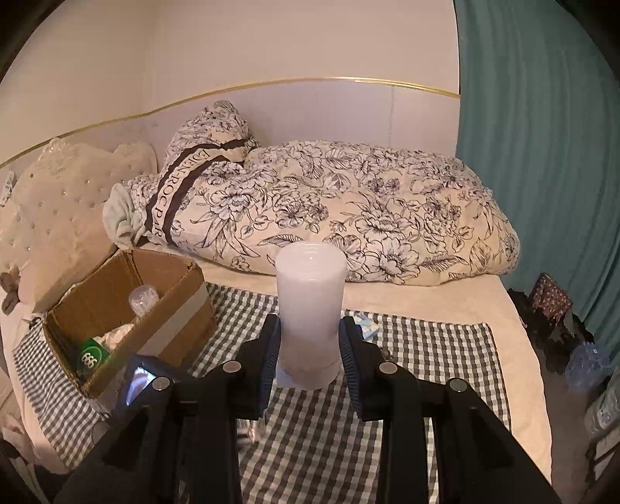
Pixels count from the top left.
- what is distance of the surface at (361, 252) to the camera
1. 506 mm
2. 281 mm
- 1. 506 mm
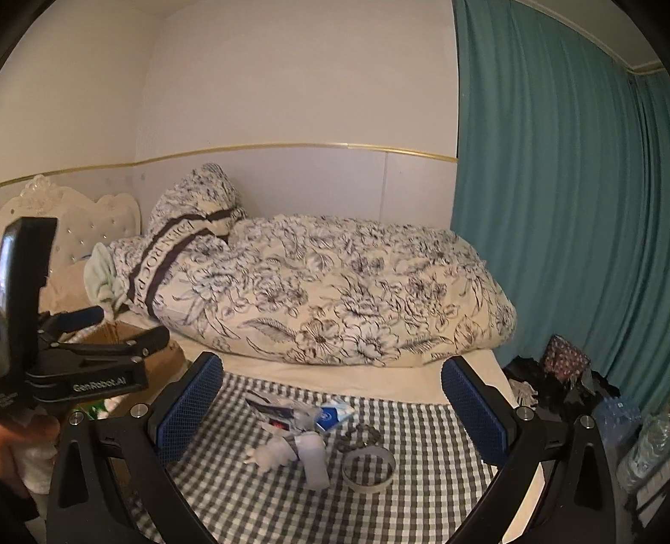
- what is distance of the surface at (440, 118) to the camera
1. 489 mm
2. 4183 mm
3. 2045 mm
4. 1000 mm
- 4. 1000 mm
